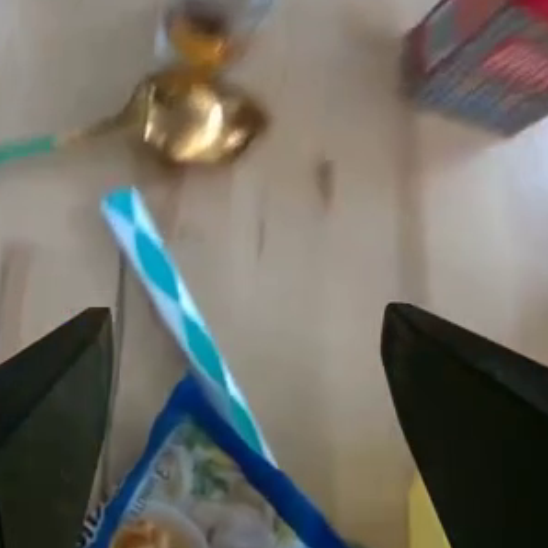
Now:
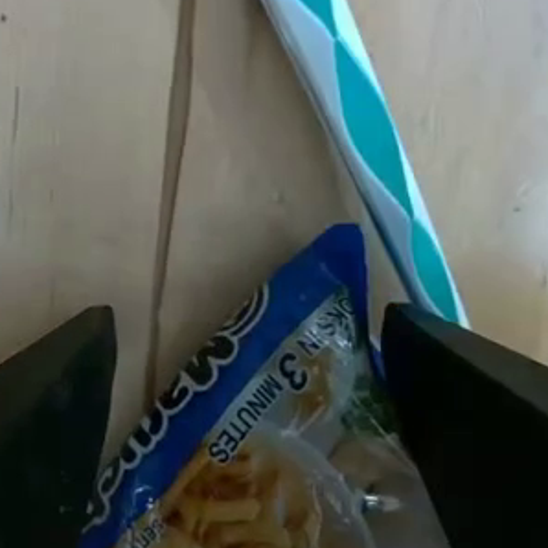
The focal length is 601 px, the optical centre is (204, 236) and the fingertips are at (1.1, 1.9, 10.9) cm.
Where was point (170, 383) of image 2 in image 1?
[107, 488]
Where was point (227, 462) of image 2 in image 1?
[134, 527]
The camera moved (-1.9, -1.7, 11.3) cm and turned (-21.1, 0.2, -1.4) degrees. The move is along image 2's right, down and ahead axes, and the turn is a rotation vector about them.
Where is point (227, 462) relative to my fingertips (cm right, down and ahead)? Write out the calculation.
Same point in image 1: (134, 527)
Lens distortion: small
With the camera's turn undone = (134, 527) rotated by (21.1, -0.2, 1.4) degrees = (135, 284)
Parallax in y = 284 - 462 = -178 px
Pixels from centre = 284 - 236 = 48 px
Depth = (focal length * move down - pixels from centre * move ahead) / parallax = (601 * (-1.7) - 48 * 11.3) / (-178) = (-1021.7 - 542.4) / (-178) = -1564.1 / (-178) = 8.8 cm
Right of the camera = (x - centre x) * depth / focal length = (227 - 204) * 8.8 / 601 = 0.3 cm
Down from the camera = (y - centre y) * depth / focal length = (462 - 236) * 8.8 / 601 = 3.3 cm
From the fingertips = (right, down, depth) - fingertips = (0.3, 3.3, 8.8) - (1.1, 1.9, 10.9) = (-0.8, 1.4, -2.1) cm
Between the fingers? maybe
